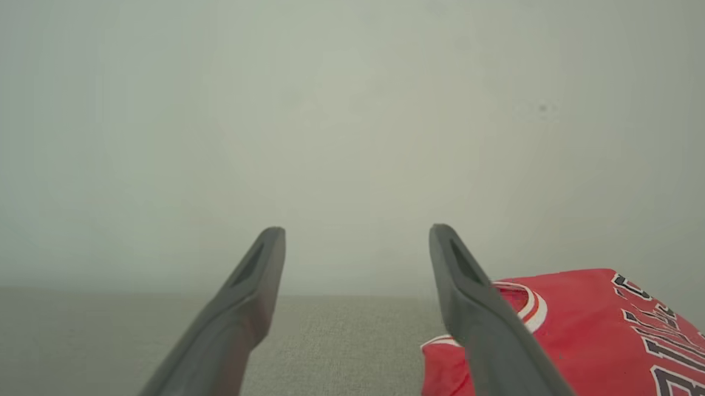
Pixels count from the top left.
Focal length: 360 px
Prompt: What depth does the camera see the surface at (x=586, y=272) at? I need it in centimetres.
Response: ~31.7 centimetres

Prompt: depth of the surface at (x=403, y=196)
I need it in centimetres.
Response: ~53.5 centimetres

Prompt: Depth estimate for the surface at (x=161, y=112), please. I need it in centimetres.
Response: ~53.5 centimetres

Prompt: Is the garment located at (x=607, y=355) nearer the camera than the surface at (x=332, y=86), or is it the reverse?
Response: the garment located at (x=607, y=355)

